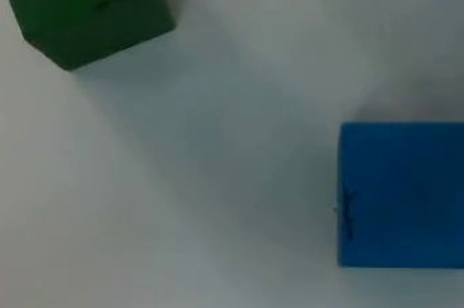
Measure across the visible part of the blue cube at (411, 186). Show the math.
Physical size ≈ 4.8 cm
Endpoints: (411, 123), (411, 267)
Apparent size = 267 - 123 = 144 px
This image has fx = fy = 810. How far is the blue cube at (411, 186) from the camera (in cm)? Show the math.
Depth = focal length · physical size / apparent size = 810 · 4.8 / 144 = 27.0 cm
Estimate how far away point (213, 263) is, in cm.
32.3
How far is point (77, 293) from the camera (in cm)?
32.5
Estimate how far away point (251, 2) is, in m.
0.331
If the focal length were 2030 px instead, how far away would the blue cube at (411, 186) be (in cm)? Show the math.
Depth = focal length · physical size / apparent size = 2030 · 4.8 / 144 = 67.7 cm
